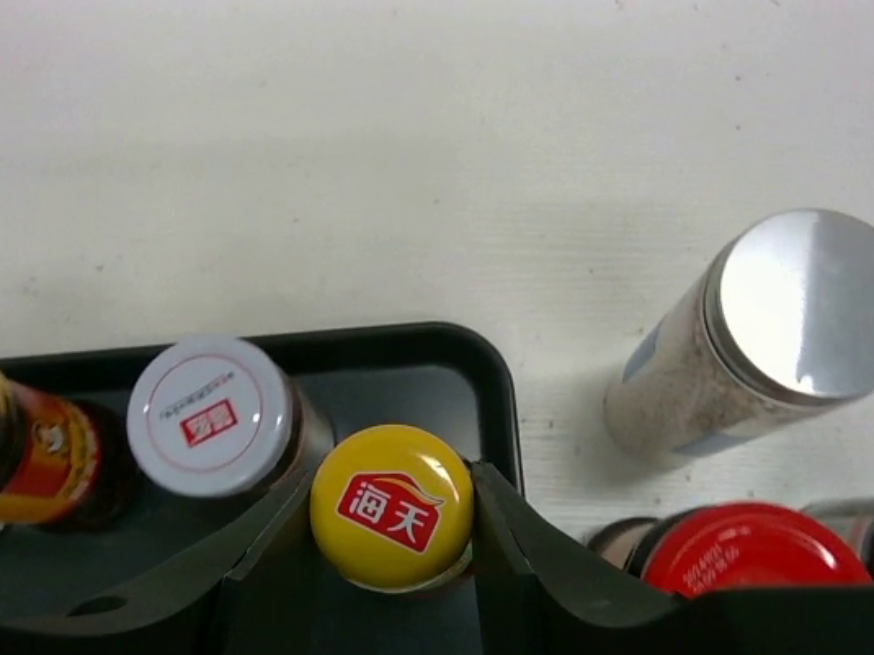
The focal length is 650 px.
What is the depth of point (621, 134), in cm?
36.1
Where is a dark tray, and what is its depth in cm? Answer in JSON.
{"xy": [448, 337], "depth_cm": 31.8}
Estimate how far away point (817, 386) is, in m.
0.175
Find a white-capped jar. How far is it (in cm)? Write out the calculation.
Position in the image: (209, 417)
Opposite edges: (158, 484), (281, 369)
Size in the image = √((281 - 158)² + (484 - 369)²) = 168 px
Real size ≈ 6.1 cm
Distance from the camera = focal length · real size / size in the image = 650 · 6.1 / 168 = 23.6 cm
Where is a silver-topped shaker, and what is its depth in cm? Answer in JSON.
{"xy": [806, 311], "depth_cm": 18.0}
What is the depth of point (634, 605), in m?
0.071
